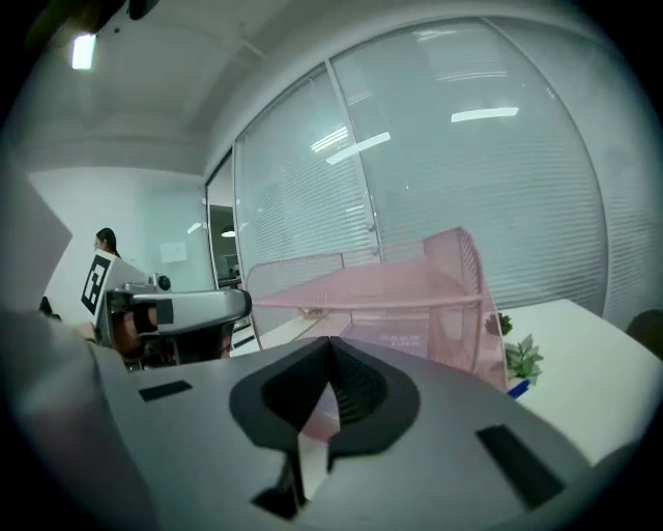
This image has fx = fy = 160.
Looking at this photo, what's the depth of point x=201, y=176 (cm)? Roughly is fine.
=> Maybe 162 centimetres.
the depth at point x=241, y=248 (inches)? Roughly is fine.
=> 47 inches.
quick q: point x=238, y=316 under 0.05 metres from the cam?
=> no
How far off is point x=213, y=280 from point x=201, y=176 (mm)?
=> My estimate is 1446 millimetres.
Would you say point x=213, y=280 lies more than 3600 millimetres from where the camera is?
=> no
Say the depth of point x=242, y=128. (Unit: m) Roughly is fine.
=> It's 1.08 metres away.
